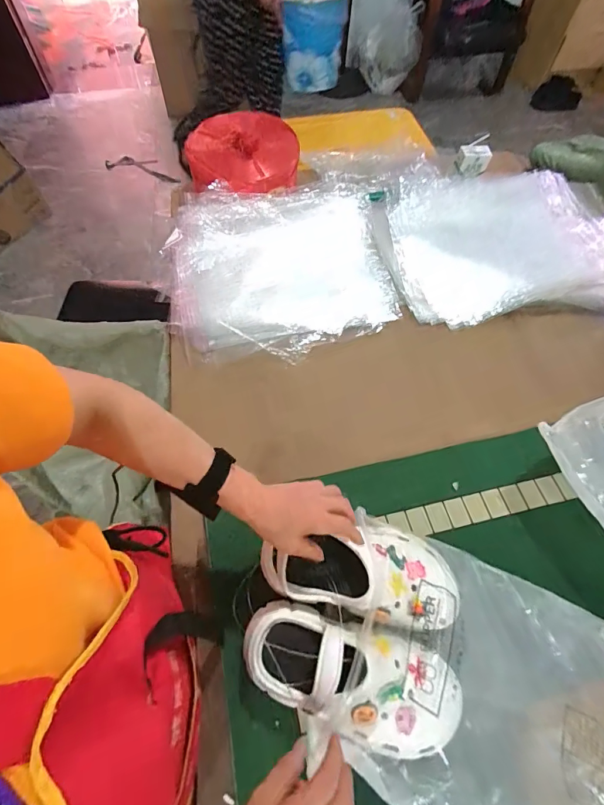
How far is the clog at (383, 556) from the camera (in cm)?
48.8
